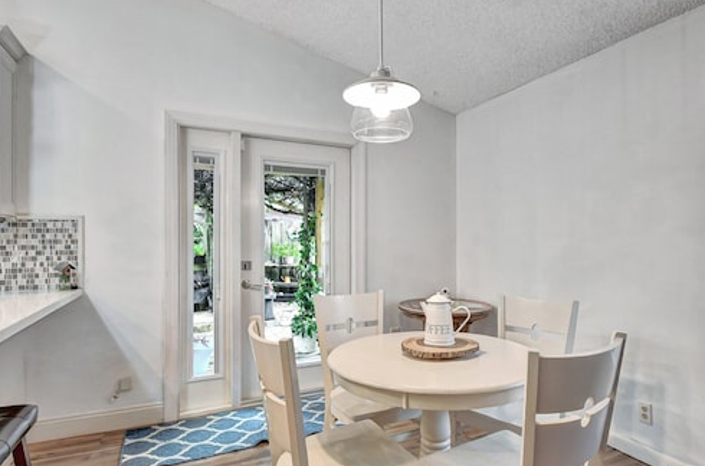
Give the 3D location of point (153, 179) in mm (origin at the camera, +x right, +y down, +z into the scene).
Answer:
(-1317, -355, 3036)

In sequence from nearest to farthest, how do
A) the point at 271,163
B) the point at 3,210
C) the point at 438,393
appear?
the point at 438,393
the point at 3,210
the point at 271,163

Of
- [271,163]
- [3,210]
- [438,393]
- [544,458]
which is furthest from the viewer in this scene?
[271,163]

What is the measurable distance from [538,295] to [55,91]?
341 centimetres

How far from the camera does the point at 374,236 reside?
3623mm

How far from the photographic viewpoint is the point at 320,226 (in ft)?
11.7

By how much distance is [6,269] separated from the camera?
9.03 feet

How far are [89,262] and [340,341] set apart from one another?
5.67ft

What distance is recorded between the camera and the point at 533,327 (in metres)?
2.08

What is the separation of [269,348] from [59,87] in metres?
2.54

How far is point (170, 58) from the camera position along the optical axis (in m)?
3.12

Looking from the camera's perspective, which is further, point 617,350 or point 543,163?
point 543,163

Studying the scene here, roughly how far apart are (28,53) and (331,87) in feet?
6.31

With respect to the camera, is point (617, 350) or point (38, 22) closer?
point (617, 350)

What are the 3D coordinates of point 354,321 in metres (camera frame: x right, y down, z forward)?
(0.02, 0.50, 2.43)

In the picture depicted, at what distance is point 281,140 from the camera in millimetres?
3443

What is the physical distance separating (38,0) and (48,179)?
3.57 feet

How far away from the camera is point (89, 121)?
2.93 meters

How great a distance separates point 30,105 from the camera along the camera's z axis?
2.83m

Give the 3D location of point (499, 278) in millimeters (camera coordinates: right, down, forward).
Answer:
(1180, 362, 3351)

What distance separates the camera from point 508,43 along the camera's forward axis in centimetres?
276

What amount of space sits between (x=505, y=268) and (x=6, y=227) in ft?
10.8

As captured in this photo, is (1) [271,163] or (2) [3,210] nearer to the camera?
(2) [3,210]
